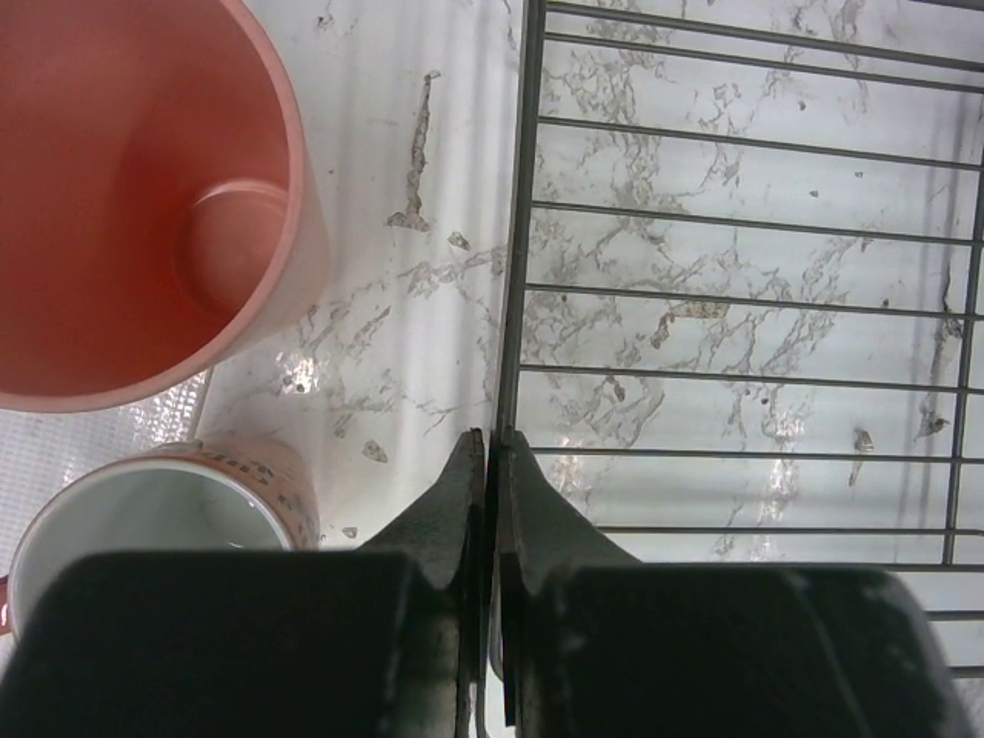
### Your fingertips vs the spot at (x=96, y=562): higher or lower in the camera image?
The fingertips are higher in the camera image.

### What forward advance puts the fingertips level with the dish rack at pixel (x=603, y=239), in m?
0.119 metres or so.

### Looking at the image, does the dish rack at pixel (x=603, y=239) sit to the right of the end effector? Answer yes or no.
yes

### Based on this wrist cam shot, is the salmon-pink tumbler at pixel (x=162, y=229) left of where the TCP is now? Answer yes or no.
yes

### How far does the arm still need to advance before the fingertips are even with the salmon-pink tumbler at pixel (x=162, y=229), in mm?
94 millimetres from the fingertips.

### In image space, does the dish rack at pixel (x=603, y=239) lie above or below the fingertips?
In the image, the dish rack at pixel (x=603, y=239) is above the fingertips.

